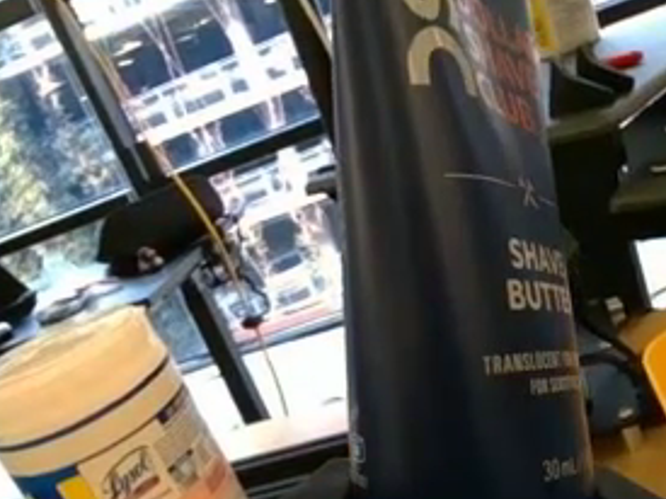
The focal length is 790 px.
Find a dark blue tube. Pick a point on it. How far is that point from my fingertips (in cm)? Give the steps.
Where the fingertips would meet: at (464, 495), depth: about 11.0 cm
Dark blue tube: at (463, 354), depth: about 8.7 cm
Ahead = object depth - fingertip depth = 8.7 - 11.0 = -2.3 cm
Right of the fingertips: about -0.2 cm
Down from the fingertips: about -1.9 cm
Straight-line distance = sqrt(ahead^2 + right^2 + down^2) = sqrt((-2.3)^2 + (-0.2)^2 + (-1.9)^2) = 3.0 cm
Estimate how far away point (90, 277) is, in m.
2.195
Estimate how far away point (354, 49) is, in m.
0.093
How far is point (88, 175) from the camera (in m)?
3.358
